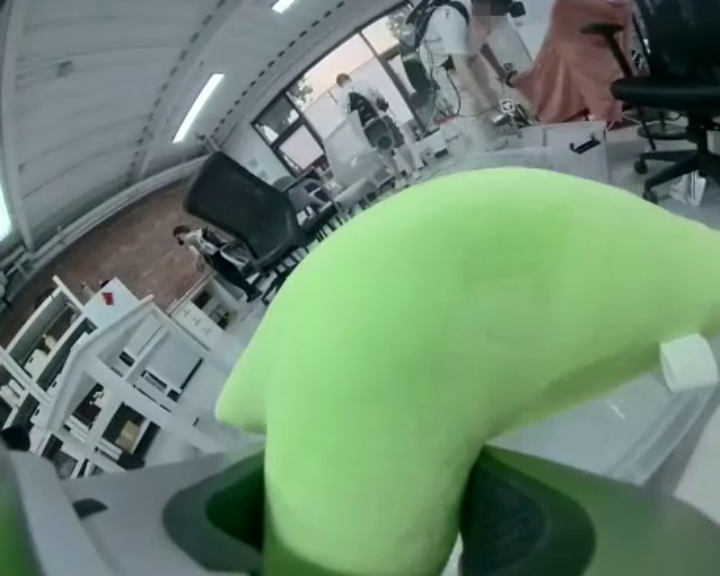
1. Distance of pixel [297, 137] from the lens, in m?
4.408 m, roughly.
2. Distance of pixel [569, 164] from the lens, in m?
0.744 m, roughly.
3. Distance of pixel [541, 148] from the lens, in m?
0.751 m, roughly.
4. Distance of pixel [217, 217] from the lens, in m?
1.233 m, roughly.
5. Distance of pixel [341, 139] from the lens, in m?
1.728 m, roughly.
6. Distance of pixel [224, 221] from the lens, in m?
1.255 m, roughly.
